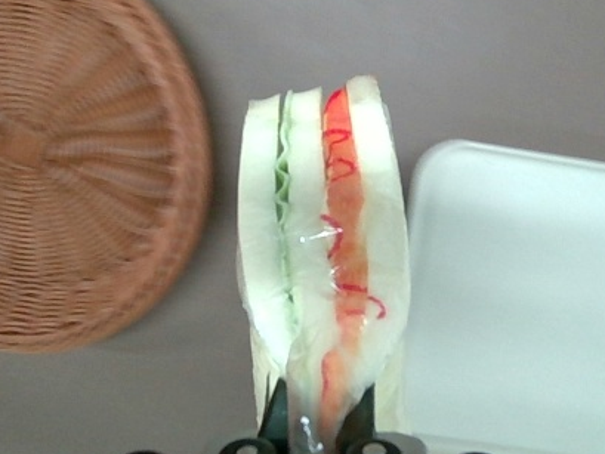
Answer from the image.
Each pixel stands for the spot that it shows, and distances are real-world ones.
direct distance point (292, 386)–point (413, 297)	32 centimeters
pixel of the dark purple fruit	not in view
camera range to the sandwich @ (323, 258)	16 centimeters
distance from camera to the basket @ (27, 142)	45 centimeters
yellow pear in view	no
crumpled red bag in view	no
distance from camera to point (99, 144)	44 centimeters
